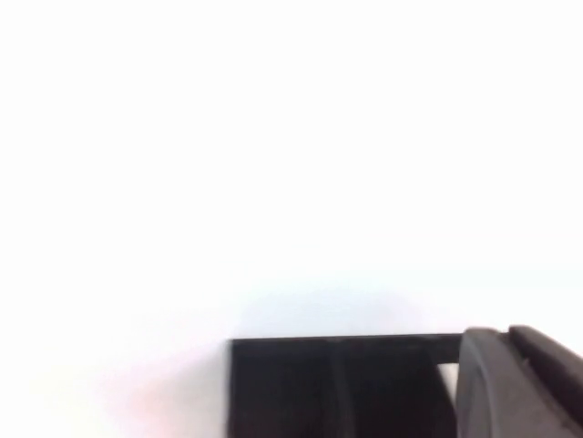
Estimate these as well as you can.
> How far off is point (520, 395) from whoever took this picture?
~0.083 m.
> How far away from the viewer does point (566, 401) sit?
~0.088 m.
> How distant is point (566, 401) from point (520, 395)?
~0.011 m.
